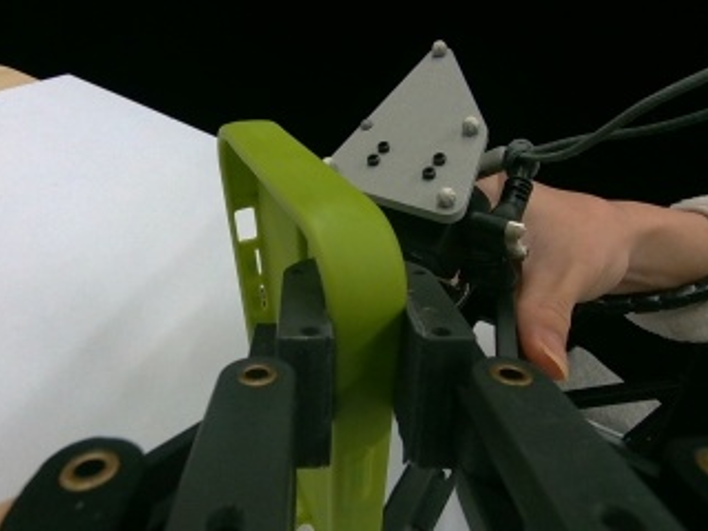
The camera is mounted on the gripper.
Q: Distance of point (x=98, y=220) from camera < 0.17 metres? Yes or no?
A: no
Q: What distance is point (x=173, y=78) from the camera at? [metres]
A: 1.065 metres
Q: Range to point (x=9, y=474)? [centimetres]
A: 18.4 centimetres
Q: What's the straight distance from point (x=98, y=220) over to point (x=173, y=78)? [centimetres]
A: 86.5 centimetres
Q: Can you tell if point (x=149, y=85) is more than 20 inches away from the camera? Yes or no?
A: yes
